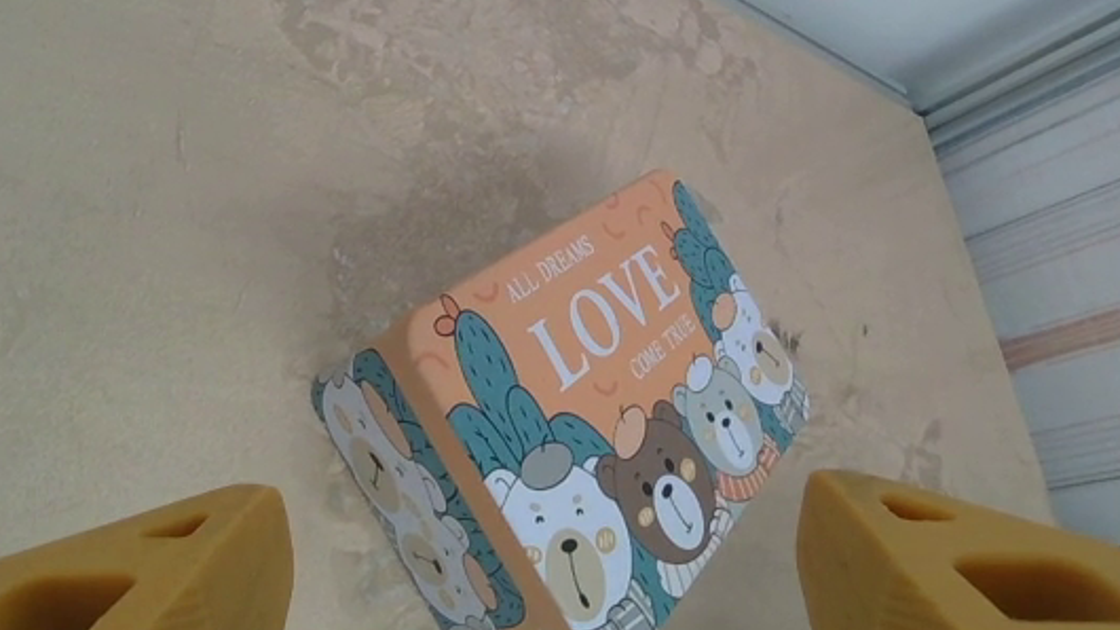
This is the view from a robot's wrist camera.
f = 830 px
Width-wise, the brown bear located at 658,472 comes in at 2.2 in.
